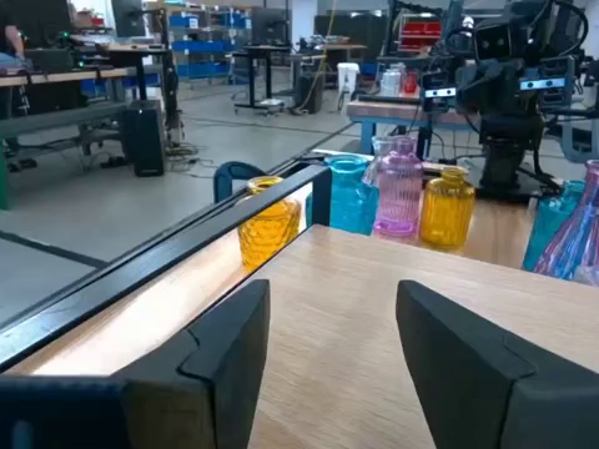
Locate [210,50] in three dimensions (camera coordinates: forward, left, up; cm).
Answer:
(646.5, 142.6, 278.1)

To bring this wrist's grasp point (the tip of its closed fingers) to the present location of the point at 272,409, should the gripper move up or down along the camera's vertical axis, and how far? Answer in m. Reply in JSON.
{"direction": "down", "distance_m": 0.031}

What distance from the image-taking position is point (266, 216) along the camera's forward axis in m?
0.420

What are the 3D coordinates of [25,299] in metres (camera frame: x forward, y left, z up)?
(1.871, 1.276, -0.352)

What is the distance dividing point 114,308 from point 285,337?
1.024 ft

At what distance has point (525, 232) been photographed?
55.9cm

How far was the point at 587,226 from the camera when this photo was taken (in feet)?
1.208

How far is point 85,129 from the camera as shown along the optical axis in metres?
3.817

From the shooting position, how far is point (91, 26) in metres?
4.054

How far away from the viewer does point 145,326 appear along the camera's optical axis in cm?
36.8

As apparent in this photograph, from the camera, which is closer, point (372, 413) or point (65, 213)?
point (372, 413)

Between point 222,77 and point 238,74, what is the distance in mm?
285

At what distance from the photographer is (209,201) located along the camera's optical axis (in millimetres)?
3102

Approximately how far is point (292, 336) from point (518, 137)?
0.634m

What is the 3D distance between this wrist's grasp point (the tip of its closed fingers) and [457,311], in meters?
0.033

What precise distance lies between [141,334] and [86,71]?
3.560 m

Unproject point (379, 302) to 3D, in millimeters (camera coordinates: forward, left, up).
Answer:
(156, -31, -30)

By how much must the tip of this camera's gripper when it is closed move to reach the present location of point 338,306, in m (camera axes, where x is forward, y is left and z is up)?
(0.044, -0.004, -0.011)

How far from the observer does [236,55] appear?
6.144 m

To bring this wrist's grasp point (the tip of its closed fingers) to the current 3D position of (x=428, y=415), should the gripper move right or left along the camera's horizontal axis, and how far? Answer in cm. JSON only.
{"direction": "right", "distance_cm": 1.7}

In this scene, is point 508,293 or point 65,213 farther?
point 65,213

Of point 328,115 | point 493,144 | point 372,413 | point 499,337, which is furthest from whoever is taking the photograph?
point 328,115

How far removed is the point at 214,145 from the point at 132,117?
120.3 centimetres

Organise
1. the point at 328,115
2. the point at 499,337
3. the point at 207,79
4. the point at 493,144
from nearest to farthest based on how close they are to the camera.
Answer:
the point at 499,337 < the point at 493,144 < the point at 328,115 < the point at 207,79

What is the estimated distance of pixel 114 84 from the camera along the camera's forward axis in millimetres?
3686

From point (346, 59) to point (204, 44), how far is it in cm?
223.8
